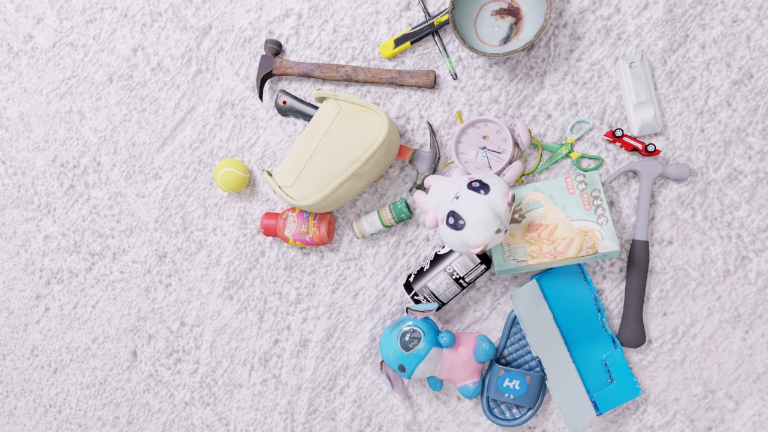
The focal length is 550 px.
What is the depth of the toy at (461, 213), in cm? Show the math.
Endpoints: (413, 200), (514, 200)
Physical size: about 16.2 cm
Size in pixels = 514 - 413 = 101 px
Depth = focal length * physical size / size in pixels = 550 * 16.2 / 101 = 88.2 cm
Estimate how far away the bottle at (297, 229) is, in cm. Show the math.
Endpoints: (260, 222), (334, 231)
Physical size: about 13.7 cm
Size in pixels = sqrt((334 - 260)^2 + (231 - 222)^2) = 75 px
Depth = focal length * physical size / size in pixels = 550 * 13.7 / 75 = 100.5 cm
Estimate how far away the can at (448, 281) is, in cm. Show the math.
Endpoints: (421, 303), (484, 252)
Physical size: about 13.9 cm
Size in pixels = sqrt((484 - 421)^2 + (303 - 252)^2) = 81 px
Depth = focal length * physical size / size in pixels = 550 * 13.9 / 81 = 94.4 cm
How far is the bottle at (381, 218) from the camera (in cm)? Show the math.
Endpoints: (353, 232), (409, 206)
Physical size: about 11.1 cm
Size in pixels = sqrt((409 - 353)^2 + (232 - 206)^2) = 62 px
Depth = focal length * physical size / size in pixels = 550 * 11.1 / 62 = 98.5 cm
